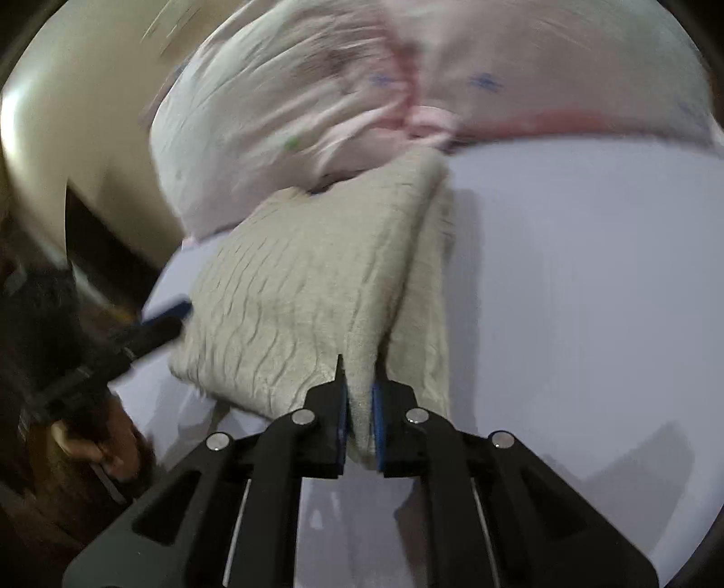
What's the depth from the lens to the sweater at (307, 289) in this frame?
0.142 m.
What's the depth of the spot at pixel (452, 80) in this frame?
0.205 m.
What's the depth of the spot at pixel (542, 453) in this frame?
0.087 m.
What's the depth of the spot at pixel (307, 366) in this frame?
0.126 m.
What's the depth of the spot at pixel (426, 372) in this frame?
0.117 m.
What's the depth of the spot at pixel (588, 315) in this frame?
0.107 m.
